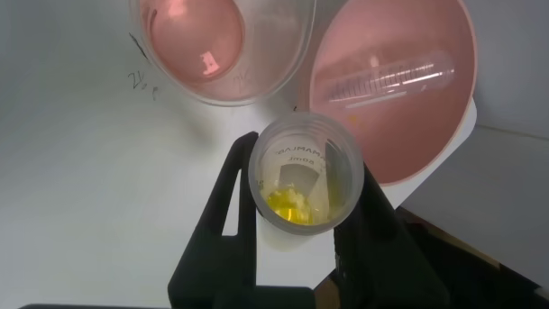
Give the 3D distance separating the pink bowl at x=432, y=128 and the empty tube at x=387, y=78. 0.058 m
So how far away from us is the empty tube at x=387, y=78 in this picture? 0.249 m
Tell me the distance from the camera to the spot at x=384, y=162. 0.253 m
Is the separation between the pink bowl at x=432, y=128 and the camera under 0.6 m? yep
With the spot at x=527, y=51 as zero, what's the depth of the spot at x=422, y=213? 0.478 m
The spot at x=0, y=296 is how far from the camera? 0.215 m
How far does the camera sit from the spot at x=434, y=112? 0.256 m
So how far away from us is the spot at x=543, y=43 in this picture? 0.254 m
